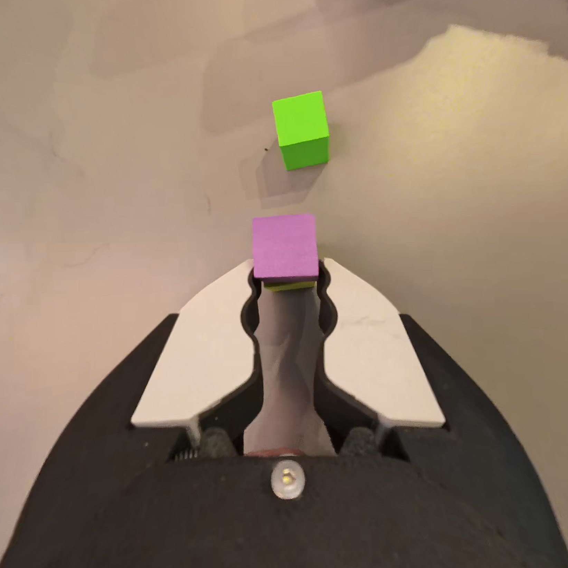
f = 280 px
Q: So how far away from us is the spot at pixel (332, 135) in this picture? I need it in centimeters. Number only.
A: 16.4
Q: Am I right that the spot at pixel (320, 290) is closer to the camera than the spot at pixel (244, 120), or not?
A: yes
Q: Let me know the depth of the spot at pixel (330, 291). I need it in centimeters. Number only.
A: 10.3
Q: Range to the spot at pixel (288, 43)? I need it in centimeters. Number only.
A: 17.3
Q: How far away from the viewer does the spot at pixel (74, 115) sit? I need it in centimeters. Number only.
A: 18.7
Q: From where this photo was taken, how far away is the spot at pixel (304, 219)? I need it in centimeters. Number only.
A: 11.0
